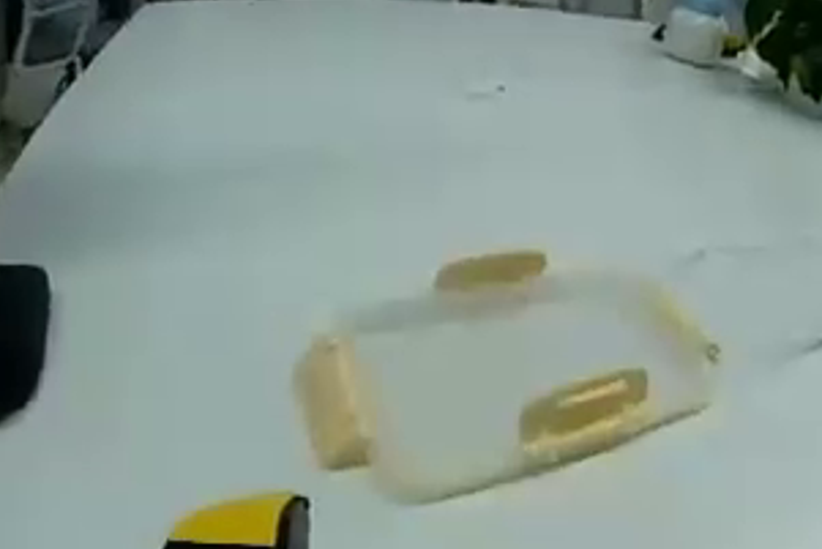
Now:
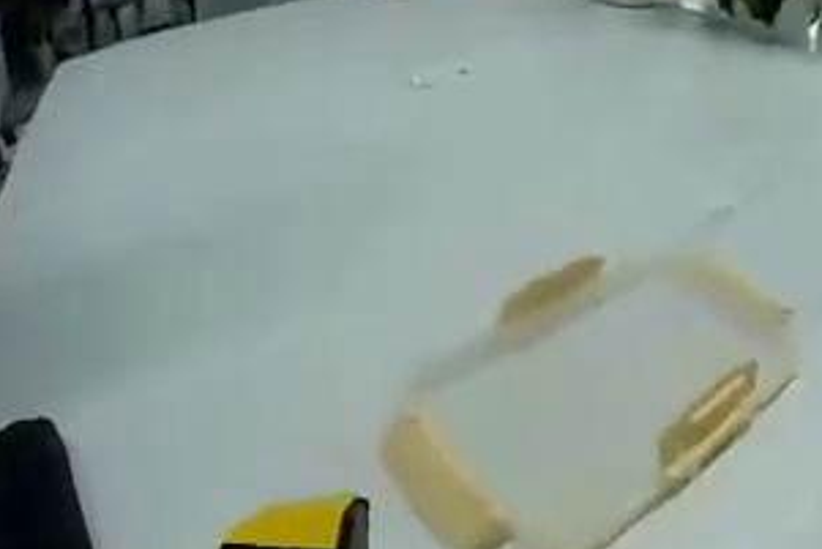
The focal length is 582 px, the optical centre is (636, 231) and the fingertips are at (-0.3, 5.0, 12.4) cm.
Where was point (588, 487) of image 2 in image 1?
[458, 444]
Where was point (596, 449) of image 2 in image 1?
[479, 415]
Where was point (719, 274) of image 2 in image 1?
[663, 301]
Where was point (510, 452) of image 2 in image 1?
[402, 396]
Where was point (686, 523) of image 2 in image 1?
[543, 501]
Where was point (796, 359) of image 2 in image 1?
[708, 391]
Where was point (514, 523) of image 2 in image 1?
[374, 449]
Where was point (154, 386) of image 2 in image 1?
[140, 275]
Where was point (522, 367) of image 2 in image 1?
[449, 335]
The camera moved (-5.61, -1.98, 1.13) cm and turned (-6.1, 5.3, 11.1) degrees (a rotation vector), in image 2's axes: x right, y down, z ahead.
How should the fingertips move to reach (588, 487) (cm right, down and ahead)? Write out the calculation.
Same point in image 1: (458, 444)
Lens distortion: significant, but it mostly cancels in the depth
Corrected for the turn = (458, 444) rotated by (6.1, -5.3, -11.1) degrees = (444, 416)
Disparity in x = 444 − 588 = -144 px
Pixels from centre = 444 − 636 = -192 px
Depth = (focal length × move right − pixels from centre × move ahead) ÷ disparity = (582 × (-5.61) − (-192) × 1.13) ÷ (-144) = (-3265.02 − (-216.96)) ÷ (-144) = -3048.06 ÷ (-144) = 21.2 cm
Right of the camera ≈ -1.9 cm
Down from the camera ≈ 10.1 cm
Offset = (right, down, depth) − fingertips = (-1.9, 10.1, 21.2) − (-0.3, 5.0, 12.4) = (-1.6, 5.1, 8.8) cm
Between the fingers? no
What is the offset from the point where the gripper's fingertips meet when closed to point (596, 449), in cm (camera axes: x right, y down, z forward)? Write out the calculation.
Same point in image 1: (479, 415)
Lens distortion: small
Corrected for the turn = (479, 415) rotated by (6.1, -5.3, -11.1) degrees = (458, 385)
Disparity in x = 458 − 596 = -138 px
Pixels from centre = 458 − 636 = -178 px
Depth = (focal length × move right − pixels from centre × move ahead) ÷ disparity = (582 × (-5.61) − (-178) × 1.13) ÷ (-138) = (-3265.02 − (-201.14)) ÷ (-138) = -3063.88 ÷ (-138) = 22.2 cm
Right of the camera ≈ -1.6 cm
Down from the camera ≈ 8.8 cm
Offset = (right, down, depth) − fingertips = (-1.6, 8.8, 22.2) − (-0.3, 5.0, 12.4) = (-1.3, 3.8, 9.8) cm
Between the fingers? no
